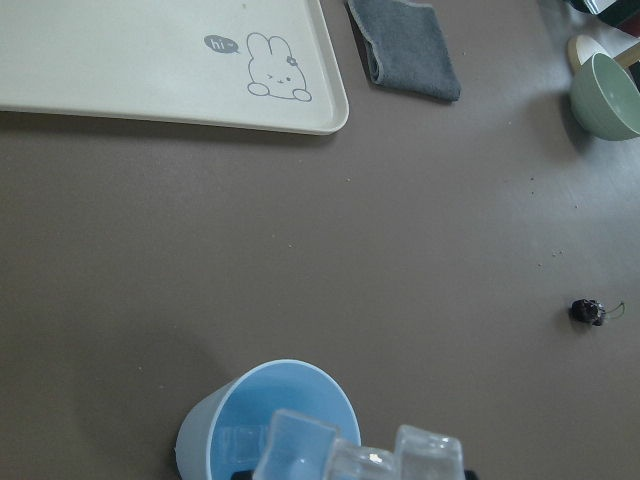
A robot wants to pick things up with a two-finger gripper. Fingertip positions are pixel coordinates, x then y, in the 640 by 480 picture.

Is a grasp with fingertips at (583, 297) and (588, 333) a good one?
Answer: Yes

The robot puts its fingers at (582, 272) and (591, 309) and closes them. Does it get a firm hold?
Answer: No

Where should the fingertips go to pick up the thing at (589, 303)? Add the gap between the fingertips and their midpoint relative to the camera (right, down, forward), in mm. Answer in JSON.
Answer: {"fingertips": [[581, 294], [586, 334]], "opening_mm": 45, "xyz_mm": [286, 78, 504]}

